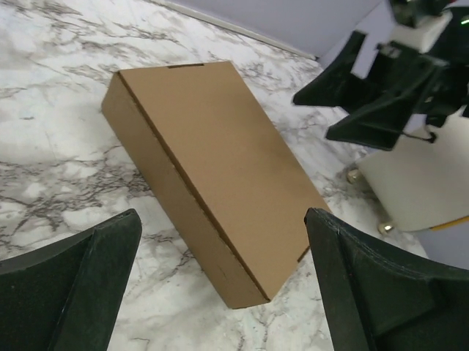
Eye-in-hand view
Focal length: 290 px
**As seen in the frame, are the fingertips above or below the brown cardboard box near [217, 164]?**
In the frame, the fingertips are below the brown cardboard box near [217, 164].

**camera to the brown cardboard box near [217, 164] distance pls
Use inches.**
The camera sees the brown cardboard box at a depth of 11.7 in.

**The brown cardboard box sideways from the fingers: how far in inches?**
The left-right offset of the brown cardboard box with respect to the end effector is 0.5 in left.

